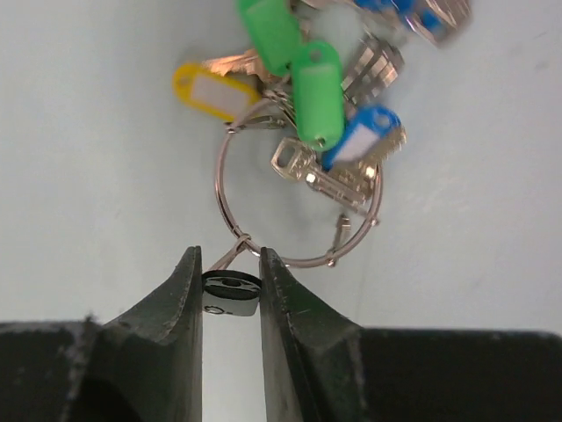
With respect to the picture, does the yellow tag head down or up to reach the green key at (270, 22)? up
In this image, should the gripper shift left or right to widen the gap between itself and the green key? left
